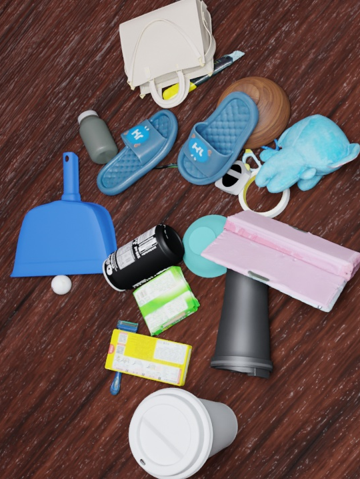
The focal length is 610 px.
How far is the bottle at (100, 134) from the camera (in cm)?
127.4
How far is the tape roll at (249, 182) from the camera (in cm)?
113.3
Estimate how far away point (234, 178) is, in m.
1.144
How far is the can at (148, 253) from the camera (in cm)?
115.2
